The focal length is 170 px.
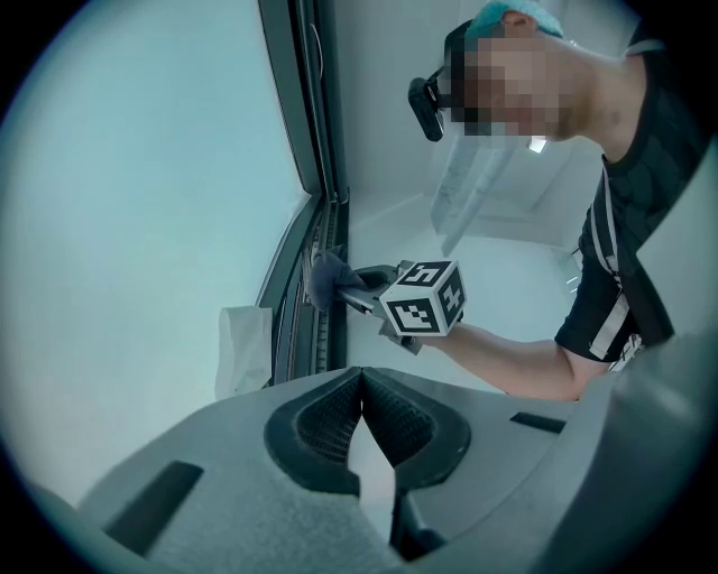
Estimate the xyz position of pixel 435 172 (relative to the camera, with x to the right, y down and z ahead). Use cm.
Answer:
(25.9, -37.2, 47.4)

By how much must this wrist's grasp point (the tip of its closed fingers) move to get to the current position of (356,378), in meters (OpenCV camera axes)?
(-0.009, 0.004, -0.016)

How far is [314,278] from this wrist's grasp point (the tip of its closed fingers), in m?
0.174

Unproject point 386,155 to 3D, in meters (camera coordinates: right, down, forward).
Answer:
(0.086, -0.387, 0.434)

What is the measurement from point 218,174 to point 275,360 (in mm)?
331

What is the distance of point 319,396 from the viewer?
0.227 feet

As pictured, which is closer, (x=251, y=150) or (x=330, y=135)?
(x=251, y=150)

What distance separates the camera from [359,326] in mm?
357

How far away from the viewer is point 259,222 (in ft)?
0.980

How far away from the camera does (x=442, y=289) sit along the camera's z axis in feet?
0.521

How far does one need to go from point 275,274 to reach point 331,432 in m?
0.326

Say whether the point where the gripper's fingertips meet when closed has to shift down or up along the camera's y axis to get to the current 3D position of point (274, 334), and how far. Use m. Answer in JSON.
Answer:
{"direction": "down", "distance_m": 0.044}

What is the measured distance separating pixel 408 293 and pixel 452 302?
2.10 inches

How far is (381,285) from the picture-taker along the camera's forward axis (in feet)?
0.917

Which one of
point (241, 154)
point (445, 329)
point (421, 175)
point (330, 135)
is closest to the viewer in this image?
point (445, 329)

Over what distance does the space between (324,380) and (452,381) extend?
326 mm

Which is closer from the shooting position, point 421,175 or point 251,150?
point 251,150

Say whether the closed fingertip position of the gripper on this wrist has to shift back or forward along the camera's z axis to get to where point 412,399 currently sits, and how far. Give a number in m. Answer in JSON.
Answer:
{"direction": "back", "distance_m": 0.045}

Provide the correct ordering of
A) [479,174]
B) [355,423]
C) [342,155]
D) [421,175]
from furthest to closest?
[479,174] > [421,175] > [342,155] > [355,423]

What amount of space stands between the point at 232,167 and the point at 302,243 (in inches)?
8.34

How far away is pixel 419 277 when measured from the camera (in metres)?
0.184

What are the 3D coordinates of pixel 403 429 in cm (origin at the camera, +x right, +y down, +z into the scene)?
(2.2, 7.2, 6.6)

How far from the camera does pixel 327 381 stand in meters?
0.084

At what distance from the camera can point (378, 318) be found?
14.30 inches

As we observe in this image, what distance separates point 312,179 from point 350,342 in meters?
0.416

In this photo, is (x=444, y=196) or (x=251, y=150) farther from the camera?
(x=444, y=196)

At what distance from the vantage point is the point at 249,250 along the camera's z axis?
283 mm
